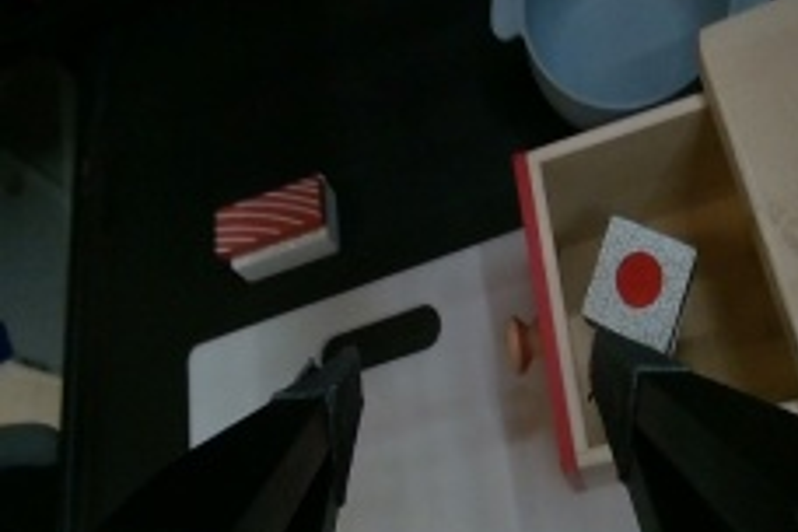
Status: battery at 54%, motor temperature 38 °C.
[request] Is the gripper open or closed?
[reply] It is open.
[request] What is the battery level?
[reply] The battery is at 54%.
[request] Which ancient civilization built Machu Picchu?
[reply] Machu Picchu was built by the Inca.
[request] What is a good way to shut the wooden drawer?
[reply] Push gently and evenly on its front, making sure nothing inside is sticking up.
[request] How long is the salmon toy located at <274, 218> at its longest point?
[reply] Around 88 mm.
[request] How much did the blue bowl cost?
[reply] I can't tell the price of the bowl from a photo.
